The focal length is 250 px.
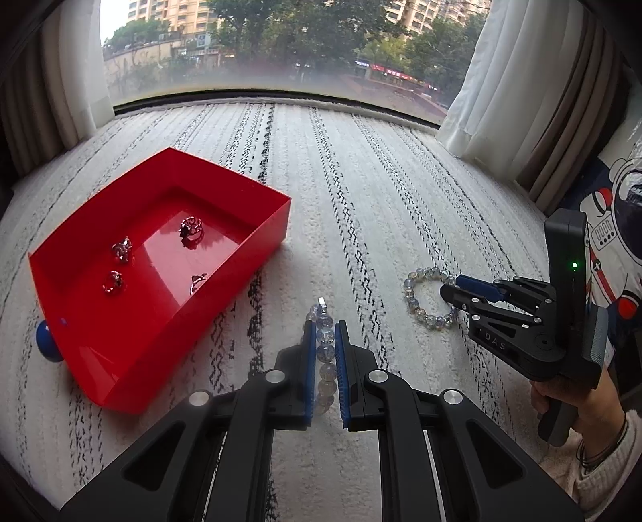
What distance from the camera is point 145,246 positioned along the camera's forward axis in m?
0.197

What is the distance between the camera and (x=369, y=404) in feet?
0.227

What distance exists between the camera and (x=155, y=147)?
1.018 ft

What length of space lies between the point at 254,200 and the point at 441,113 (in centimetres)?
68.0

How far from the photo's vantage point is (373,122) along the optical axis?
521mm

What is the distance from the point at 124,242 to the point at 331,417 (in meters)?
0.237

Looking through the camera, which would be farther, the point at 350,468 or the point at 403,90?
the point at 403,90

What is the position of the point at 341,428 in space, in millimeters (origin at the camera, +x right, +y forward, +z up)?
(15, 144, -111)

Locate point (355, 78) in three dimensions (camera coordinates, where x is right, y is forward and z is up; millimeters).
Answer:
(90, 485, 478)

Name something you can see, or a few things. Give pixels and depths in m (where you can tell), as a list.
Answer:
- star charm (322, 303)
- red tray (260, 237): 0.176 m
- blue ball (46, 341)
- astronaut-print fabric (614, 225)

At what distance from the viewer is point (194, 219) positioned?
219mm

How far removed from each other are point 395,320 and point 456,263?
0.128 m

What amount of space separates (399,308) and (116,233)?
0.987 ft

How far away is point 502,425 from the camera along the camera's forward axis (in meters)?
0.151

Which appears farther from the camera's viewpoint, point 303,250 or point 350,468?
point 303,250

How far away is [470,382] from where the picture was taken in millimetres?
178

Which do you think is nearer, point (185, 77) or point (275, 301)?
point (275, 301)

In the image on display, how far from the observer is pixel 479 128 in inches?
18.09
